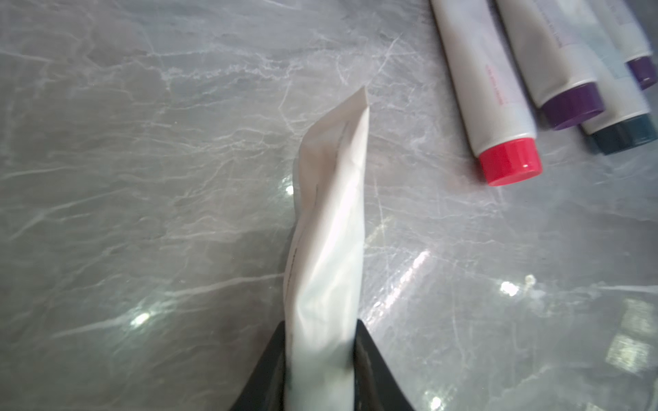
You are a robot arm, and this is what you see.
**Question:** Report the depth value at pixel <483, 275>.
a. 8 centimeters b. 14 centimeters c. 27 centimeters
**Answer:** b

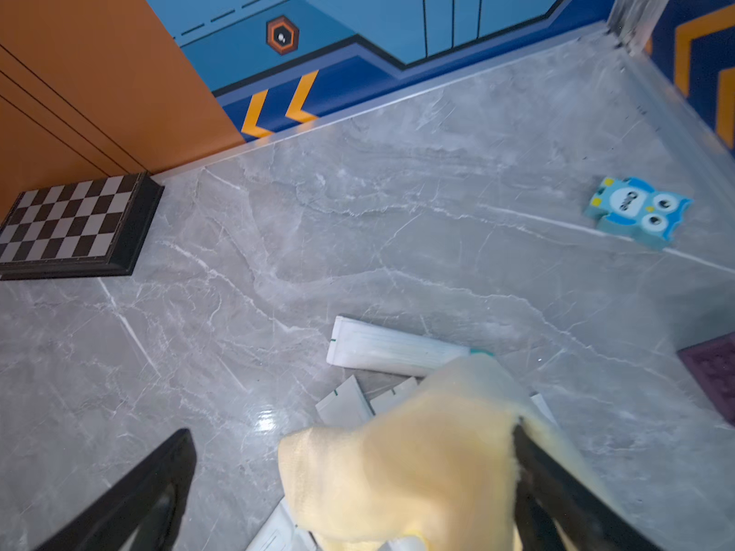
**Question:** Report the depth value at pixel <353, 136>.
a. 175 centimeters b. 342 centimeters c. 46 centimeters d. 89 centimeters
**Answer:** c

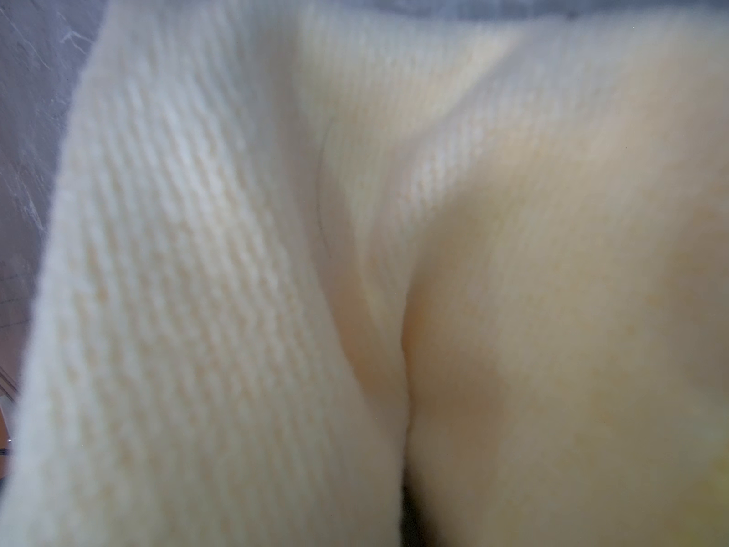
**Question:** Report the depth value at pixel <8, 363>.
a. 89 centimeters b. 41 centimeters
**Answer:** b

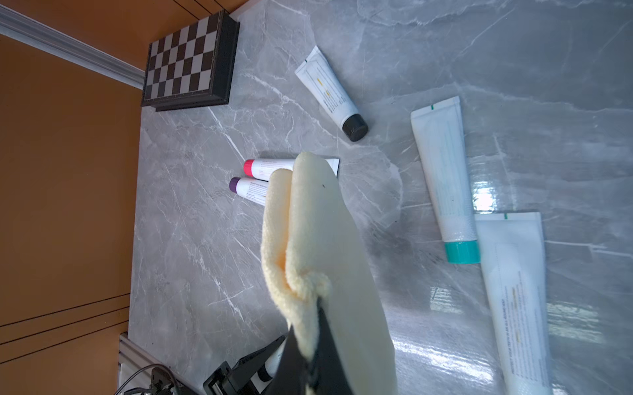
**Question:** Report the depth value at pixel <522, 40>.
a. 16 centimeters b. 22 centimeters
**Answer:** b

